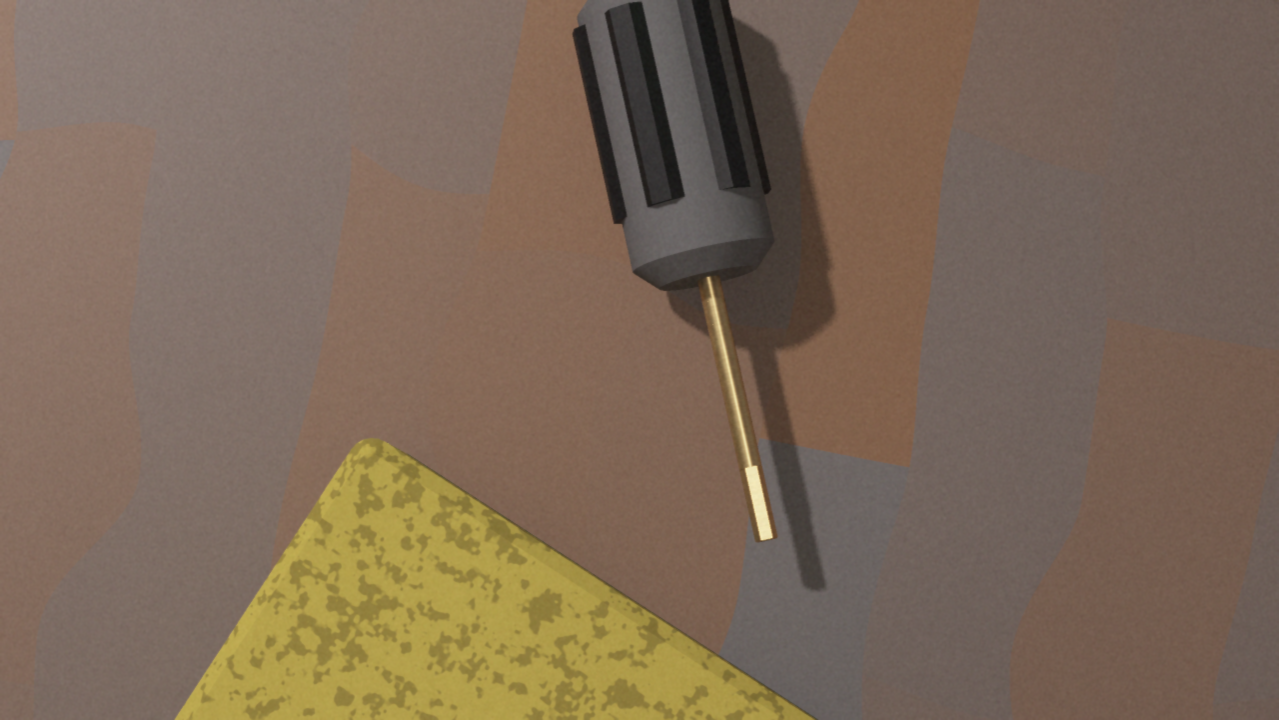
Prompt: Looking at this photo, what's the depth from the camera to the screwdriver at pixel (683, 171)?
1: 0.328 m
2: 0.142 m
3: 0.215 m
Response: 1: 0.328 m

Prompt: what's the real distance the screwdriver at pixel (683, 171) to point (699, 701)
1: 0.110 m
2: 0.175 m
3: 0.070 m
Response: 3: 0.070 m

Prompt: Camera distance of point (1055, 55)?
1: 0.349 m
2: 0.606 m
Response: 1: 0.349 m

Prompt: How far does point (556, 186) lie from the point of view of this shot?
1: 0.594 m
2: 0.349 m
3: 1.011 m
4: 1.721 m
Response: 2: 0.349 m

